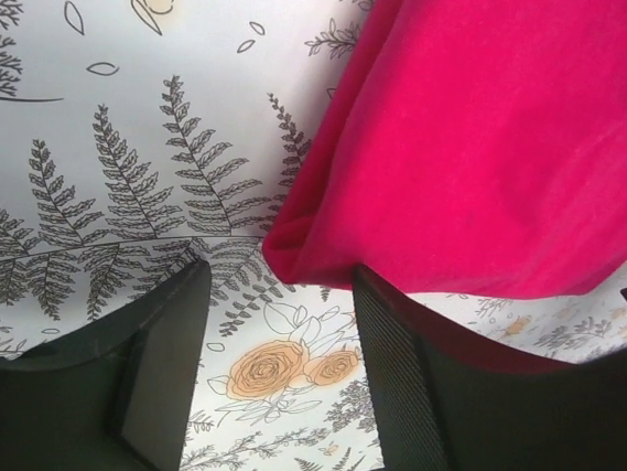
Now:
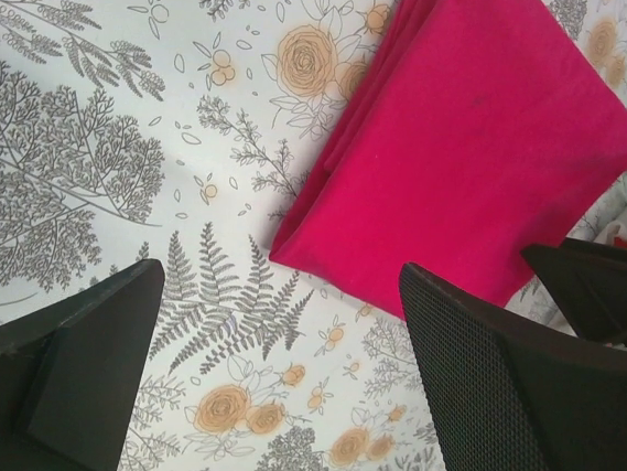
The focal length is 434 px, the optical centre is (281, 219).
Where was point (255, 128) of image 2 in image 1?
out of view
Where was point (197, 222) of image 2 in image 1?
[146, 80]
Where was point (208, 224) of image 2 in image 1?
[173, 82]
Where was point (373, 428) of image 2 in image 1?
hidden
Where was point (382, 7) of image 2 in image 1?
out of view
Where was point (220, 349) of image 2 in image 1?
[249, 298]
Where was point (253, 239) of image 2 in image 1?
[281, 104]
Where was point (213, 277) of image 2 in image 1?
[209, 190]
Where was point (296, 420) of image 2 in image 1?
hidden
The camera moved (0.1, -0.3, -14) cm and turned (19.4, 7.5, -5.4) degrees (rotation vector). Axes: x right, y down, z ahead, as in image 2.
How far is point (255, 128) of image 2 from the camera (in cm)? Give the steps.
Same point in image 1: out of view, so can't triangulate
Estimated depth ≈ 24.8 cm
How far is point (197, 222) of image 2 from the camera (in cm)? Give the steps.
Same point in image 1: (146, 80)
Lens distortion: small
With the camera's turn undone = (146, 80) rotated by (-19.4, -7.5, 5.4) degrees = (97, 214)
Shift in x = 97 - 197 = -100 px
Pixels from centre = 97 - 281 = -184 px
Depth = (focal length * move right - pixels from centre * move ahead) / shift = (434 * 0.1 - (-184) * (-14)) / (-100) = (43.4 - 2576) / (-100) = -2532.6 / (-100) = 25.3 cm
